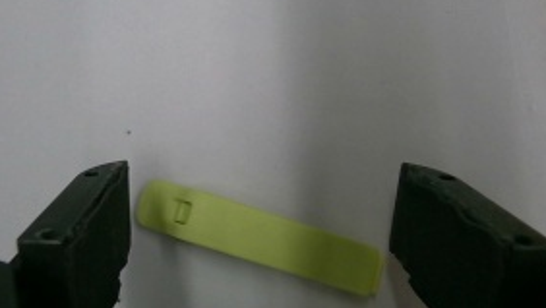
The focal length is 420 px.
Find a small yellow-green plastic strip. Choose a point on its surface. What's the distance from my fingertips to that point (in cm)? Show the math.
Where the fingertips would meet: at (253, 181), depth: about 11.2 cm
Small yellow-green plastic strip: at (198, 217), depth: about 10.7 cm
Forward = object depth - fingertip depth = 10.7 - 11.2 = -0.5 cm
Right of the fingertips: about -1.4 cm
Down from the fingertips: about 0.9 cm
Total distance = sqrt(forward^2 + right^2 + down^2) = sqrt((-0.5)^2 + (-1.4)^2 + 0.9^2) = 1.7 cm
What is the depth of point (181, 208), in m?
0.11
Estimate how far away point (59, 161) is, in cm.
11.4
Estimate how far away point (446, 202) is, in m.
0.08
